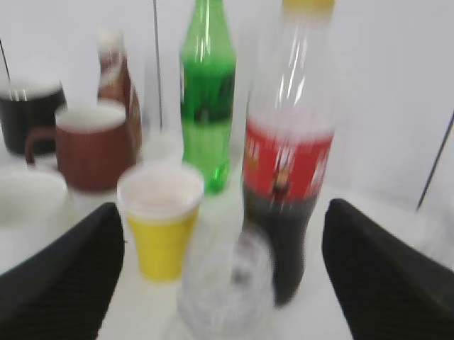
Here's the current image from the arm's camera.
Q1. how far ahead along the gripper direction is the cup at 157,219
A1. Around 16.1 centimeters to go.

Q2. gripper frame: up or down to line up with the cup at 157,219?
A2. You'd move down.

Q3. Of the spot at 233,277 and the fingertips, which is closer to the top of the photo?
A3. The fingertips are nearer the top of the photo than the spot at 233,277.

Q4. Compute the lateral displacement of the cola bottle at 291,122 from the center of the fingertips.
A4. Approximately 4.9 centimeters to the right.

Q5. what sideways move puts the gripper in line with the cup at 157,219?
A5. My estimate is 5.8 centimeters to the left.

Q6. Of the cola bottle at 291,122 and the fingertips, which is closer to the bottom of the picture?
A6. The fingertips are closer to the bottom edge than the cola bottle at 291,122.

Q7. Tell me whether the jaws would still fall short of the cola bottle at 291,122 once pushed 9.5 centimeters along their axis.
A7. Yes

